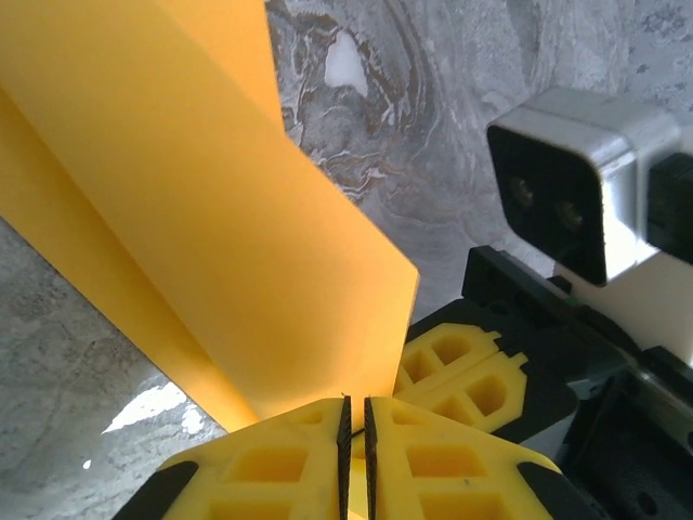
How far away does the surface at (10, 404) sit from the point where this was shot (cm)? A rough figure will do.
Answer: around 8 cm
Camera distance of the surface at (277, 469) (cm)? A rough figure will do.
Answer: around 7 cm
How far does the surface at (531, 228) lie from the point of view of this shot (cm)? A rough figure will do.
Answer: around 12 cm
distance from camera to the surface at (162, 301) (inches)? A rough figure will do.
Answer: around 4 in
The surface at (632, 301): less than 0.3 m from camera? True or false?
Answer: true
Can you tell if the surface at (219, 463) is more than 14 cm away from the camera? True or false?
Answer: false
